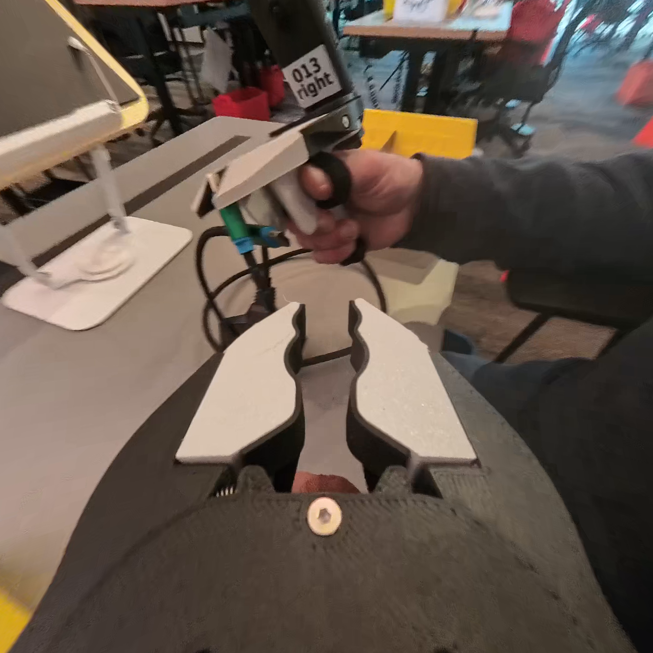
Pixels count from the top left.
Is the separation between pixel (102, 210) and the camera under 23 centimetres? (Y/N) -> N
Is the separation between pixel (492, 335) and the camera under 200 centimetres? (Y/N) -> Y
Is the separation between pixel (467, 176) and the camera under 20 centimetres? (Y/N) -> N
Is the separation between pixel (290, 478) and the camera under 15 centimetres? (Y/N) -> N
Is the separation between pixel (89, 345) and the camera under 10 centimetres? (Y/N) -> N
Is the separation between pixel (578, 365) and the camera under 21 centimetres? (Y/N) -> N
